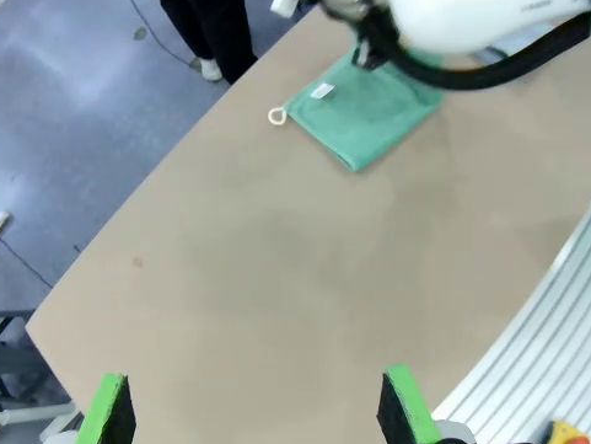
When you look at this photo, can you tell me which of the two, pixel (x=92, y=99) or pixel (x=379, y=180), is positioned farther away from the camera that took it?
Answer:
Pixel (x=92, y=99) is deeper.
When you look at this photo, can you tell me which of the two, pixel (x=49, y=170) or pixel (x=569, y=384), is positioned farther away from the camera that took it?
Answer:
Pixel (x=49, y=170) is deeper.
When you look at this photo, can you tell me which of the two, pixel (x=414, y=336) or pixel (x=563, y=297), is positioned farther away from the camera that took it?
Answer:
Pixel (x=563, y=297) is deeper.
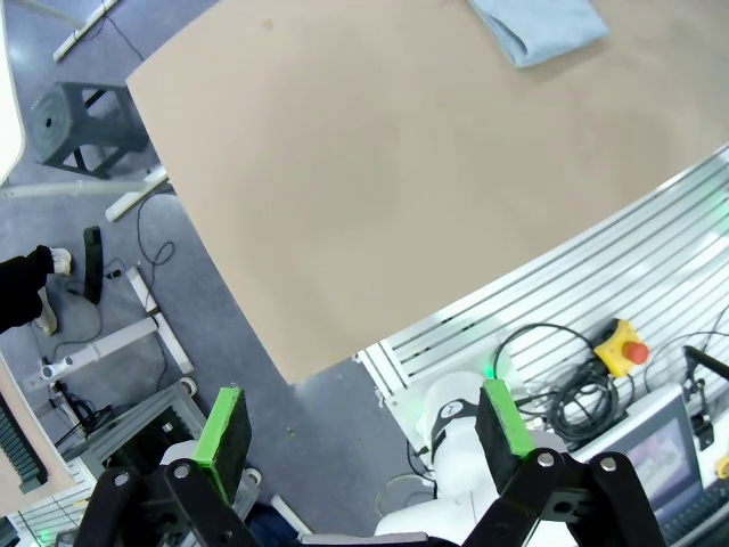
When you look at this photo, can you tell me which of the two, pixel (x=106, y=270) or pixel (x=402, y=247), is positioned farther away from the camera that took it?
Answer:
Pixel (x=106, y=270) is deeper.
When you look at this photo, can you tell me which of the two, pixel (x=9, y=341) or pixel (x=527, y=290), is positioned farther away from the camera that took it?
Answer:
Pixel (x=9, y=341) is deeper.
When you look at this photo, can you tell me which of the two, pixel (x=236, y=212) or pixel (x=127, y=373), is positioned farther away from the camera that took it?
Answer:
Pixel (x=127, y=373) is deeper.
